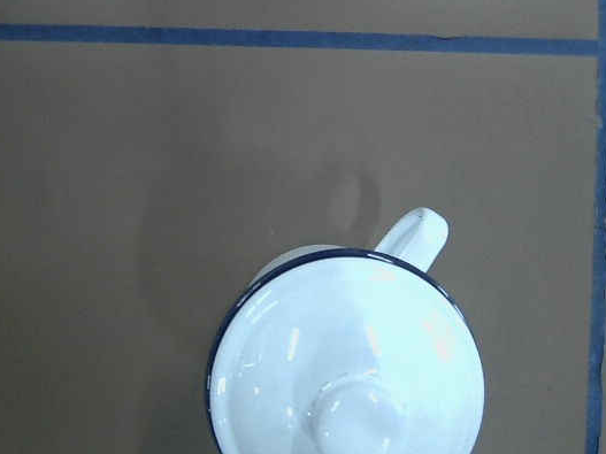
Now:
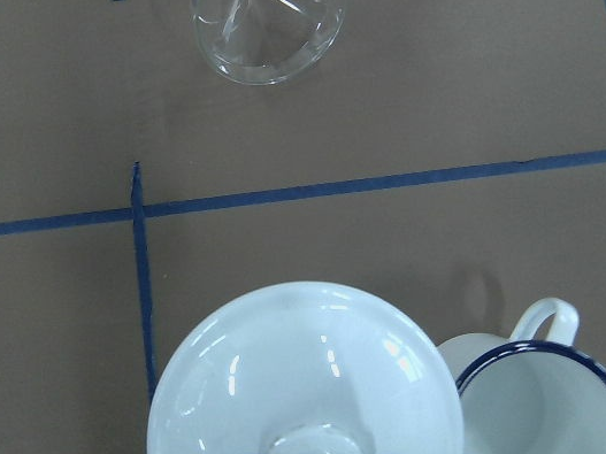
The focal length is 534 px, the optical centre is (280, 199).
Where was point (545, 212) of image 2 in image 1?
[459, 108]
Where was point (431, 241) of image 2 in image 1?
[305, 125]
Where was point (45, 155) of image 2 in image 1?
out of view
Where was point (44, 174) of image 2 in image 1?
out of view
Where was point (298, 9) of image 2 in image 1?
out of view
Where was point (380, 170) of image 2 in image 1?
[254, 21]
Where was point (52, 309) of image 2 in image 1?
out of view
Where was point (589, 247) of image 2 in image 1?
[505, 162]
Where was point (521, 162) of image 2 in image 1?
[440, 39]
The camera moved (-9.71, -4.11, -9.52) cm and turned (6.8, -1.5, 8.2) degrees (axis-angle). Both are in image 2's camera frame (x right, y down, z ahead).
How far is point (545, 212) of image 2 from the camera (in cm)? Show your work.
Match in image 1: (459, 108)
Lens distortion: small
Without the rotation = (459, 108) rotated by (-6.8, 1.5, -8.2) degrees = (461, 146)
Disparity in x = 461 - 545 = -84 px
Pixels from centre = 461 - 280 = 181 px
Depth = (focal length * move right - pixels from centre * move ahead) / disparity = (534 * (-9.71) - 181 * (-9.52)) / (-84) = (-5185.14 - (-1723.12)) / (-84) = -3462.02 / (-84) = 41.2 cm
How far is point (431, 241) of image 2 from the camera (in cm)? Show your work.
Match in image 1: (305, 125)
Lens distortion: small
Without the rotation = (305, 125) rotated by (-6.8, 1.5, -8.2) degrees = (312, 185)
Disparity in x = 312 - 431 = -119 px
Pixels from centre = 312 - 280 = 32 px
Depth = (focal length * move right - pixels from centre * move ahead) / disparity = (534 * (-9.71) - 32 * (-9.52)) / (-119) = (-5185.14 - (-304.64)) / (-119) = -4880.5 / (-119) = 41.0 cm
